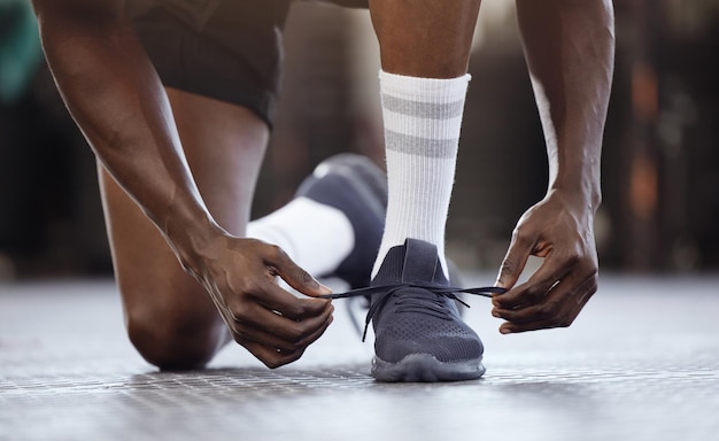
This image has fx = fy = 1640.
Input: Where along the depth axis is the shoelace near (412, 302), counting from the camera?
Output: Approx. 1.60 m
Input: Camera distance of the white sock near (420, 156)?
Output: Approx. 1.66 m
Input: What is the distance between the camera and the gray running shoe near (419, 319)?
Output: Approx. 1.58 m
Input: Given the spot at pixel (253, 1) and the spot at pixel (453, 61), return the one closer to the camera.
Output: The spot at pixel (453, 61)
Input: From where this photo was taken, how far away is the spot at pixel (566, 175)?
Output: Approx. 1.70 m
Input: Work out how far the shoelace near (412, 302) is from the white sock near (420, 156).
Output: Approx. 0.16 m
